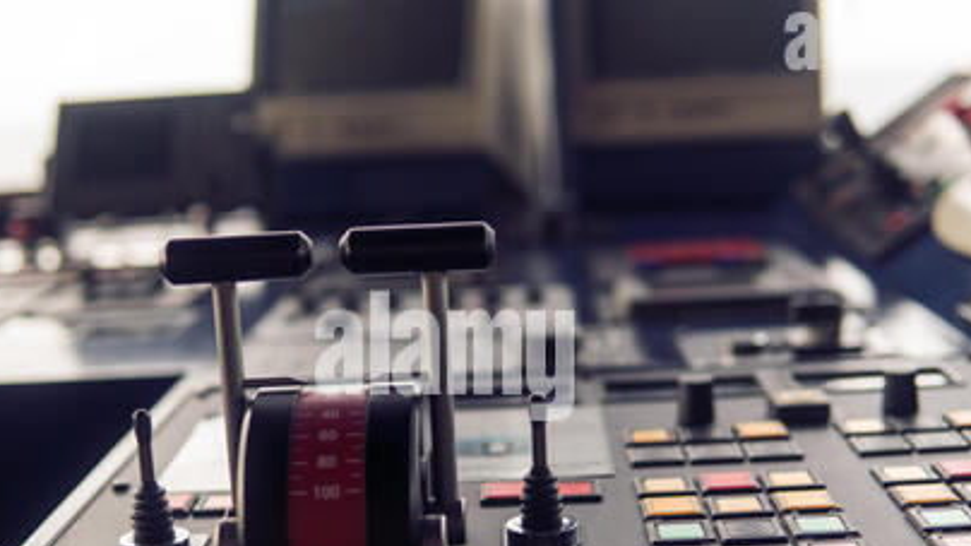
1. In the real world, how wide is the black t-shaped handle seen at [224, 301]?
5.8 centimetres
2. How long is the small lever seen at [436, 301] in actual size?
13.7 centimetres
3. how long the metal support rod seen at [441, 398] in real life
10.8 centimetres
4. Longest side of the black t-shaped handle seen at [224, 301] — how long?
11.5 centimetres
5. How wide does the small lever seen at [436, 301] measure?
6.2 centimetres
